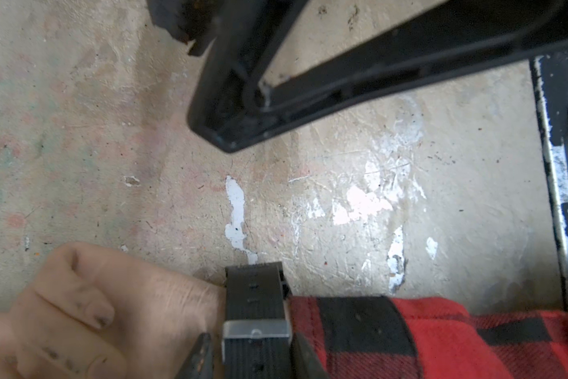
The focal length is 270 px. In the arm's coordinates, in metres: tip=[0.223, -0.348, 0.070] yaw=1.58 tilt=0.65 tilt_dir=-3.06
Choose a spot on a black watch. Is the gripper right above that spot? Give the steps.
Black watch: pixel (256, 306)
Spot straight below the gripper: (253, 349)
Gap right in the image ≈ 0.001 m
Gap up in the image ≈ 0.014 m
Image right, in the arm's axes = (cos(yaw), sin(yaw)) = (cos(1.58), sin(1.58)) = (-0.009, 1.000)
Image up, in the arm's axes = (-sin(yaw), cos(yaw)) = (-1.000, -0.009)
Move = gap right × image right + gap up × image up = 0.001 × (-0.009, 1.000) + 0.014 × (-1.000, -0.009) = (-0.014, 0.001) m
New position = tip + move = (0.223, -0.348) + (-0.014, 0.001) = (0.209, -0.347) m
Length of the move = √((-0.014)² + 0.001²) = 0.014 m
Lined up (within 0.02 m)? 0.014 < 0.02, so yes
